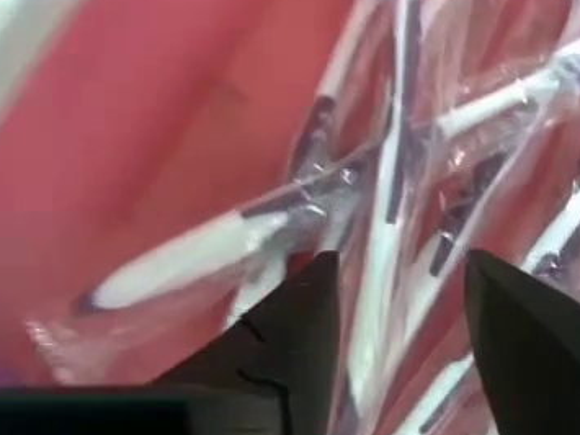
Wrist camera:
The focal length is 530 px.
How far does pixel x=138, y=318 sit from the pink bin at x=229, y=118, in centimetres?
Close to 6.6 cm.
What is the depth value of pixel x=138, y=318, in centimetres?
It's roughly 16.4 cm from the lens.
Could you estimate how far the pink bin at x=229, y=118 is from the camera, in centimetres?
Looks like 17.2 cm.
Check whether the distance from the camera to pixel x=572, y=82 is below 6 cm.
No
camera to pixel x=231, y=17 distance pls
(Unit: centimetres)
Looks like 16.1 cm.
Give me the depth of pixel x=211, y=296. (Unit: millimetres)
Looks like 165 mm.
